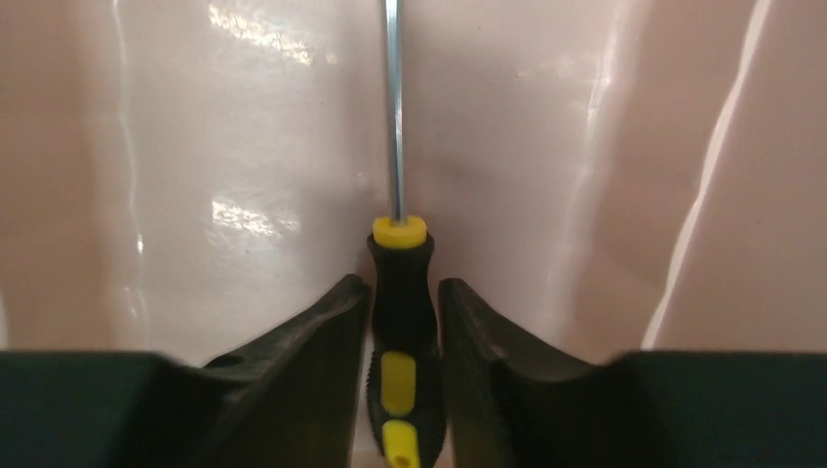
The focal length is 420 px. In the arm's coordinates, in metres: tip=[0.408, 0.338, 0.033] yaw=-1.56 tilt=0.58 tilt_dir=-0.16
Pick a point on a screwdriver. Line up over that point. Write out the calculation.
Screwdriver: at (400, 328)
Where the gripper would land: (403, 283)
Error right in the picture ≈ -0.002 m
Error up in the picture ≈ -0.005 m
Picture right, in the arm's axes = (cos(yaw), sin(yaw)) = (cos(-1.56), sin(-1.56)) = (0.011, -1.000)
Picture up, in the arm's axes = (-sin(yaw), cos(yaw)) = (1.000, 0.011)
Move = error right × picture right + error up × picture up = -0.002 × (0.011, -1.000) + (-0.005) × (1.000, 0.011) = (-0.005, 0.002) m
Goal = tip + move = (0.408, 0.338) + (-0.005, 0.002) = (0.403, 0.340) m
Distance to move = √((-0.005)² + 0.002²) = 0.005 m
Already lined up (within 0.02 m)? 0.005 < 0.02, so yes
